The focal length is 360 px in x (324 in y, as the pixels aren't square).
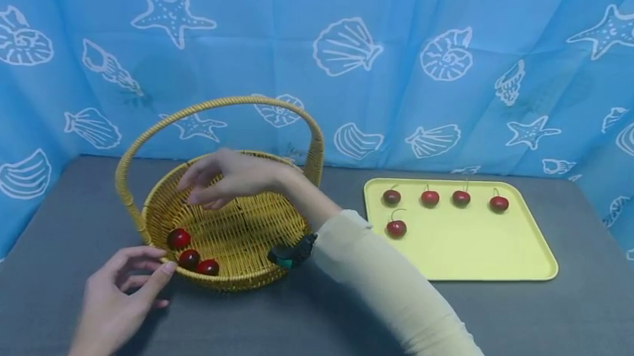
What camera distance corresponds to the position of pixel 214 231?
59.4 centimetres

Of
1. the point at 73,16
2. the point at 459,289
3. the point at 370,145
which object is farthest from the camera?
the point at 370,145

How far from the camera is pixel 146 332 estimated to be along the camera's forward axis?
0.492 meters

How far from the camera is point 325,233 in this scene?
0.400 metres

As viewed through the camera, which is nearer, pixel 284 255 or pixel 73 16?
pixel 284 255

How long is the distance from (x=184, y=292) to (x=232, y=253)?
0.288 ft

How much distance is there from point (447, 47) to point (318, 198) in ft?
1.009

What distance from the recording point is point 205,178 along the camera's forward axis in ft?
1.699

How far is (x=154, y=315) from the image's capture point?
503mm

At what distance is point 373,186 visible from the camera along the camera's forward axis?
68.1 cm

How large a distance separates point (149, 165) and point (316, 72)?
16.37 inches

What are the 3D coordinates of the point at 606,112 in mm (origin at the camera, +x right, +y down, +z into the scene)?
(488, -122, 586)

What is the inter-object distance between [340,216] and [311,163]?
0.537 ft

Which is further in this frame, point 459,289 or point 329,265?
point 459,289

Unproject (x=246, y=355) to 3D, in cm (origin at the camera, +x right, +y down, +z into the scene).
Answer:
(-9.3, 26.0, 48.1)

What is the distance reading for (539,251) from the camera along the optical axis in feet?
1.917

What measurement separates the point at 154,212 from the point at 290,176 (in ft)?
0.850

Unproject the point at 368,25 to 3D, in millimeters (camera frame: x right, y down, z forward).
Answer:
(70, -229, 480)

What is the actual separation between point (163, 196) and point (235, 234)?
0.132 meters

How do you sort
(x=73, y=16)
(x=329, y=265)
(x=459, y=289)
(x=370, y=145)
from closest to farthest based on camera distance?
(x=329, y=265), (x=73, y=16), (x=459, y=289), (x=370, y=145)

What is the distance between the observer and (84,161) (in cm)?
69.8

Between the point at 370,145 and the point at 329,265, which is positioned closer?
the point at 329,265

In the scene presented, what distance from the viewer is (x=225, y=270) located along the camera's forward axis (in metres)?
0.542
